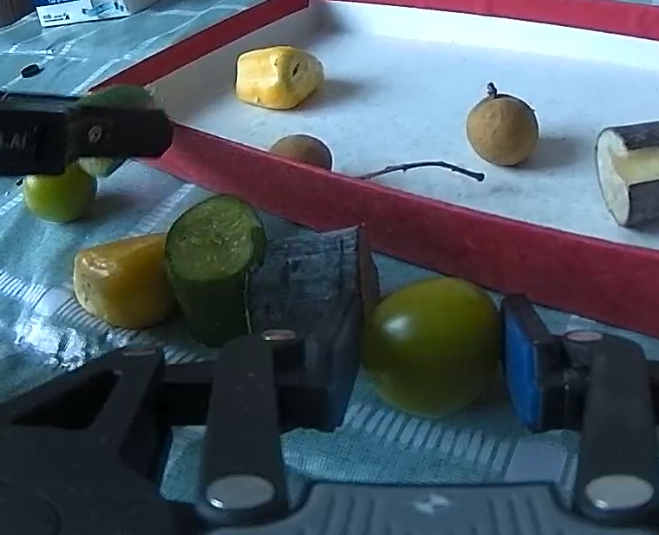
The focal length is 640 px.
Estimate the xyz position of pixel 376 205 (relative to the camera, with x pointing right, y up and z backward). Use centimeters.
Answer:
(1.5, 1.9, -20.3)

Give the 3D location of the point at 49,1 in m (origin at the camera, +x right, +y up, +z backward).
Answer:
(-0.289, 0.249, -0.565)

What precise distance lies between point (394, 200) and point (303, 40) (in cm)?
24.6

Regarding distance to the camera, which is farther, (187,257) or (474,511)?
(187,257)

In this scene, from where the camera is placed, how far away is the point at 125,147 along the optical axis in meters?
0.190

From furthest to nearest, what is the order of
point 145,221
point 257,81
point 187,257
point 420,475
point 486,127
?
point 257,81 → point 145,221 → point 486,127 → point 187,257 → point 420,475

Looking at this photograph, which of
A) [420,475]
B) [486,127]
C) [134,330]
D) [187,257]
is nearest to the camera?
[420,475]

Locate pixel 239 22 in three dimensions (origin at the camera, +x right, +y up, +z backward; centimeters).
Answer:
(-5.8, 14.6, -37.2)

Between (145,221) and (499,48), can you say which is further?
(499,48)

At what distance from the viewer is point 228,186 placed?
0.261m

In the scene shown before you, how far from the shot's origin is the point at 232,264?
0.616 feet

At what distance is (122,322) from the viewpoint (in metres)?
0.212

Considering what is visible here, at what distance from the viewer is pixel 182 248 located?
19.6 cm

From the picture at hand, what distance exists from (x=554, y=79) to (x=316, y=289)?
199 mm

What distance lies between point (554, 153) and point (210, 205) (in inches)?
5.58

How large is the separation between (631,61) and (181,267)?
9.70 inches

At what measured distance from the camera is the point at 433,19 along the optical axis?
361 millimetres

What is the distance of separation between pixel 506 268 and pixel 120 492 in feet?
0.475

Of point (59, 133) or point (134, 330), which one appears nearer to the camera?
point (59, 133)

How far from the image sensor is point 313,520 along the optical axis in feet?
0.194

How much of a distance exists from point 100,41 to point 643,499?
53.3 cm

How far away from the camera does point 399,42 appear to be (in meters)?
0.372

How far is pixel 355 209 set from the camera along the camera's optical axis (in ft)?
0.694
